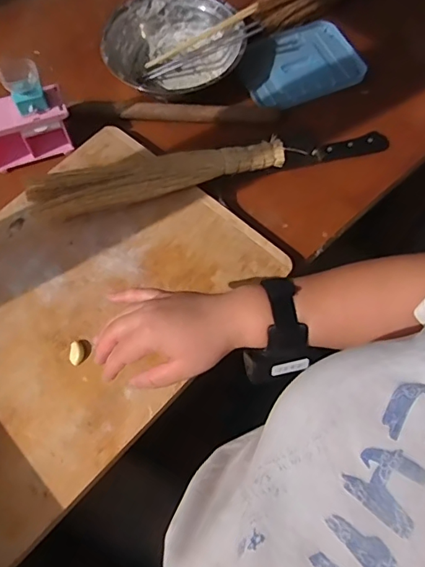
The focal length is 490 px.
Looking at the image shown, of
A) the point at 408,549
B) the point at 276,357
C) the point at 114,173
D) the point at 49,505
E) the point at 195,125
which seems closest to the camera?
the point at 408,549

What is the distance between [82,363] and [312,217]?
387 mm

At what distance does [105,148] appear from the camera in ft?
2.506

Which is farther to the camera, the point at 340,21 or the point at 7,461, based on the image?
the point at 340,21

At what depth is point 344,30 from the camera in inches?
35.35

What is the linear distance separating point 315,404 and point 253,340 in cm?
13.4

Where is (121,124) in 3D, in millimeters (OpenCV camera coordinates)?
(-150, -261, 816)

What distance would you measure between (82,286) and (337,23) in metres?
0.659

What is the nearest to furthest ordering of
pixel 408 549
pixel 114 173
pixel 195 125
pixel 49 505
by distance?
1. pixel 408 549
2. pixel 49 505
3. pixel 114 173
4. pixel 195 125

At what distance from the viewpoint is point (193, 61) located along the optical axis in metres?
0.867

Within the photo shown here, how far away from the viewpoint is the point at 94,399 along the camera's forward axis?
1.961ft

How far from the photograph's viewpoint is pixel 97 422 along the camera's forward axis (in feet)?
1.898

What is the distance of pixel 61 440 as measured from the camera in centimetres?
58.1

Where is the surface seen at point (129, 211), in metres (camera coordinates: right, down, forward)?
(-0.120, -0.103, 0.710)

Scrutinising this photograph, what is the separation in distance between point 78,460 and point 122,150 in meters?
0.453

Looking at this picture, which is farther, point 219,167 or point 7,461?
point 219,167

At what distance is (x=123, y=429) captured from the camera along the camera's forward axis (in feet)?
1.916

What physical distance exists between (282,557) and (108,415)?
36.9 centimetres

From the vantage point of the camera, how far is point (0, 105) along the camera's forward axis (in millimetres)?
718

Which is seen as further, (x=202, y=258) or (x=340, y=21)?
(x=340, y=21)

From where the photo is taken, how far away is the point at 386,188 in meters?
0.768

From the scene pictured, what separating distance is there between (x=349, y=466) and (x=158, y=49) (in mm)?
838

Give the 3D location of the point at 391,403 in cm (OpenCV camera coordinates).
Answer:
(9.9, 6.6, 27.4)
